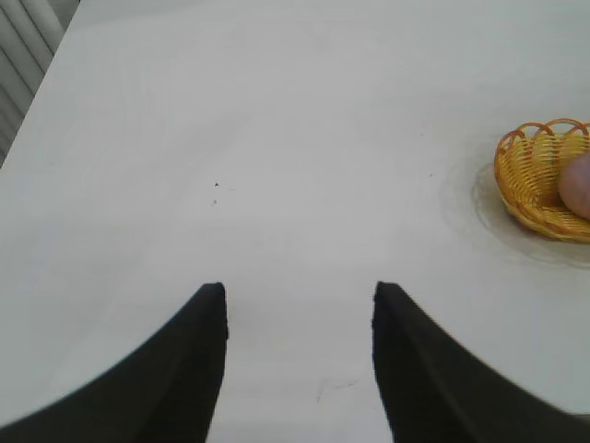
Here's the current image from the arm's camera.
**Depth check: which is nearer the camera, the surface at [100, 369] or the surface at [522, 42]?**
It's the surface at [100, 369].

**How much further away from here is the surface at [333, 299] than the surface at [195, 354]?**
282 mm farther.

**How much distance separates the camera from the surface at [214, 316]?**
Approximately 105 mm.

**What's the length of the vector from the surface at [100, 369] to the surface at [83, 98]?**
Best guess: 296 mm.

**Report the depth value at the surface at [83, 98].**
Depth: 504 mm.

